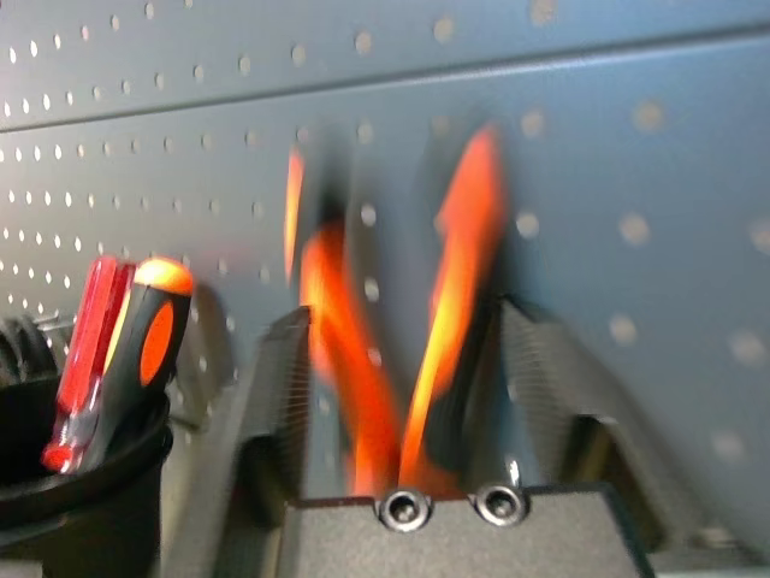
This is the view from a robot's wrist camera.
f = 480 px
### check: width of the screwdriver @ (132, 316) < 0.02 m? (Y/N)
N

### Longest visible extent of the screwdriver @ (132, 316)? Use meters. Digits only.
0.074

### I'd like the distance from the camera to the screwdriver @ (132, 316). Use meters. Digits only.
0.172

